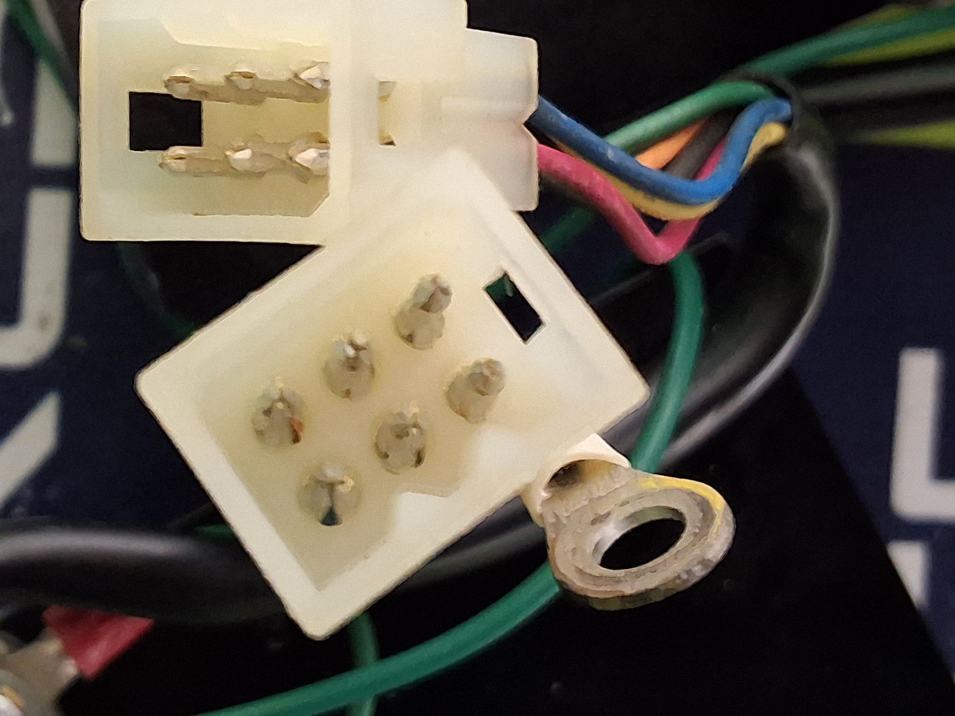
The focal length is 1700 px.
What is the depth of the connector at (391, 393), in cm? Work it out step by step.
Edges: (221, 511), (561, 269)
Actual size ≈ 2.3 cm
Size in the image = sqrt((561 - 221)^2 + (511 - 269)^2) = 417 px
Distance from the camera = focal length * actual size / size in the image = 1700 * 2.3 / 417 = 9.4 cm
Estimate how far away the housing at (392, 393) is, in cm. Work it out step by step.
Edges: (221, 512), (559, 268)
Actual size ≈ 2.3 cm
Size in the image = sqrt((559 - 221)^2 + (512 - 268)^2) = 417 px
Distance from the camera = focal length * actual size / size in the image = 1700 * 2.3 / 417 = 9.4 cm
